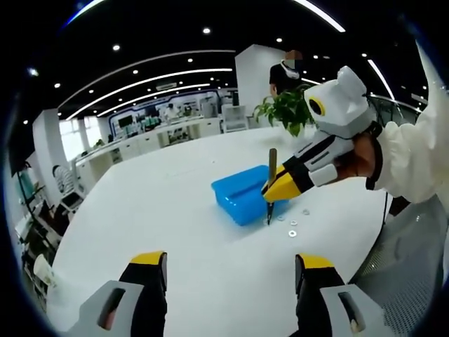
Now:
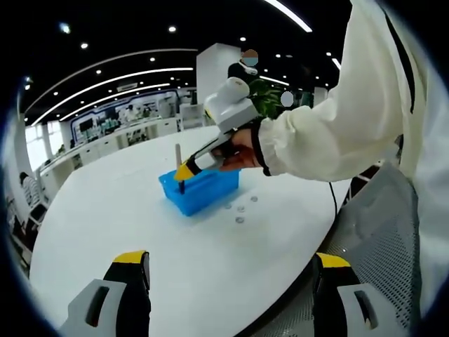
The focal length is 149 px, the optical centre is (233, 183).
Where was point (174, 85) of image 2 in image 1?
[214, 85]
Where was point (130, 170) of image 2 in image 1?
[175, 171]
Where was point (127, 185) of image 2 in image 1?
[173, 186]
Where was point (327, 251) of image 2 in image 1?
[367, 270]
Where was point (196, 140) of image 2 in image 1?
[242, 143]
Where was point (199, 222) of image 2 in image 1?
[251, 232]
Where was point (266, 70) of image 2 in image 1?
[305, 72]
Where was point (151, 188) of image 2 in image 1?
[199, 192]
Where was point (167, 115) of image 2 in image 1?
[209, 115]
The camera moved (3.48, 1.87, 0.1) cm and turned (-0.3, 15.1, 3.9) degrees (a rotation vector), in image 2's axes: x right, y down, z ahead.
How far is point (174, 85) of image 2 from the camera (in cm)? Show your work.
In image 1: (214, 85)
Lens distortion: too large to triangulate
Estimated depth ≈ 432.7 cm
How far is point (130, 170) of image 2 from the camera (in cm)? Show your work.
In image 1: (175, 171)
Lens distortion: too large to triangulate
Estimated depth ≈ 48.7 cm
